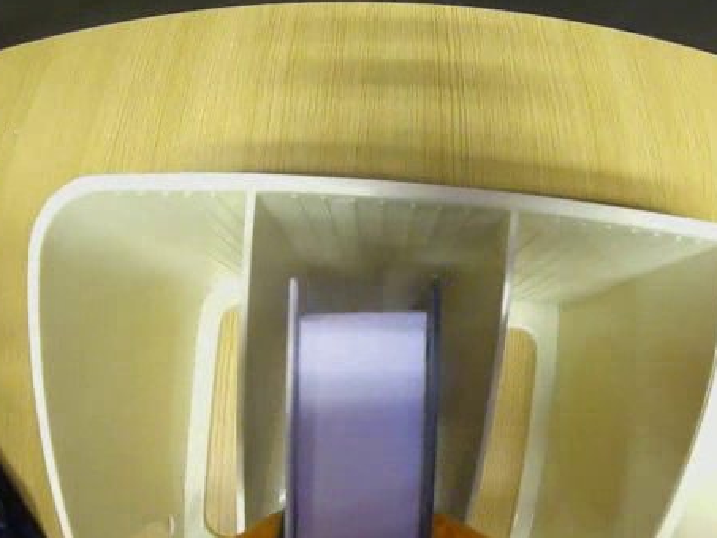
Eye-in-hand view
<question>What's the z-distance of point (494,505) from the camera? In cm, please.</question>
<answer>29.0cm</answer>
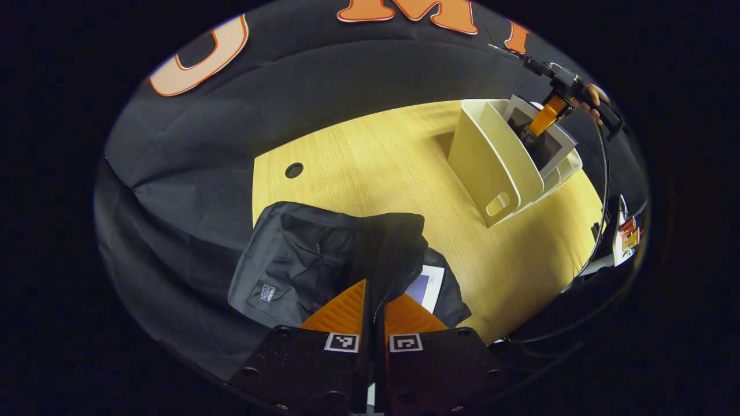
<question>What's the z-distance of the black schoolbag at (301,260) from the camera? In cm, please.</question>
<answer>31.7cm</answer>
